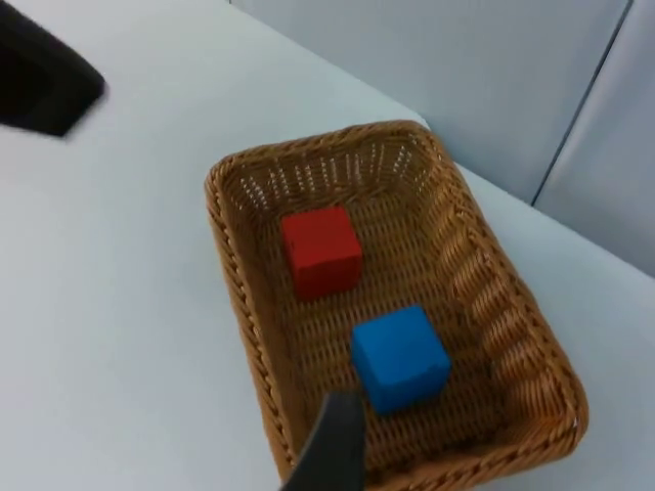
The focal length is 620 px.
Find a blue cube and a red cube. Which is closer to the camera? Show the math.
Blue cube: at (401, 360), depth ≈ 40.4 cm
Red cube: at (321, 244), depth ≈ 45.3 cm
Compare the depths: 40.4 < 45.3
Closer: blue cube
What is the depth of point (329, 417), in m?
0.10
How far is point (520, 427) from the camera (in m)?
0.42
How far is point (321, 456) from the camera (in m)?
0.09
